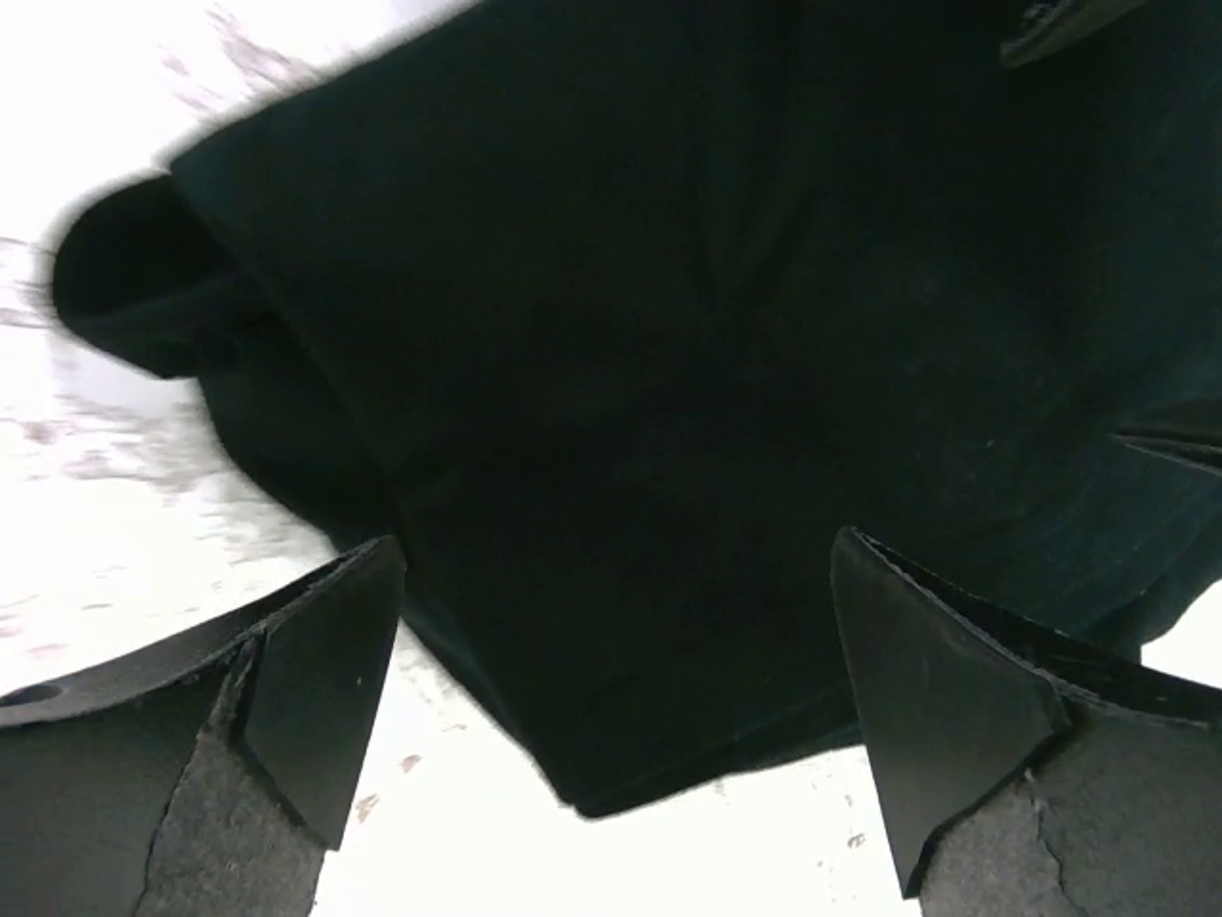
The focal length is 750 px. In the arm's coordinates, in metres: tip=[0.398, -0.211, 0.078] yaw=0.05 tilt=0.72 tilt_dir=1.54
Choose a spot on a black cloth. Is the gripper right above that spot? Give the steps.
Black cloth: pixel (604, 300)
Where the gripper would land: (605, 515)
Error right in the image ~ 0.000 m
Error up in the image ~ 0.050 m
Image right, in the arm's axes = (cos(yaw), sin(yaw)) = (cos(0.05), sin(0.05)) = (0.999, 0.050)
Image up, in the arm's axes = (-sin(yaw), cos(yaw)) = (-0.050, 0.999)
Move = error right * image right + error up * image up = 0.000 * (0.999, 0.050) + 0.050 * (-0.050, 0.999) = (-0.003, 0.050) m
New position = tip + move = (0.398, -0.211) + (-0.003, 0.050) = (0.395, -0.161) m
Distance to move = sqrt((-0.003)**2 + 0.050**2) = 0.050 m
Lined up (within 0.02 m)? 0.050 >= 0.02, so no
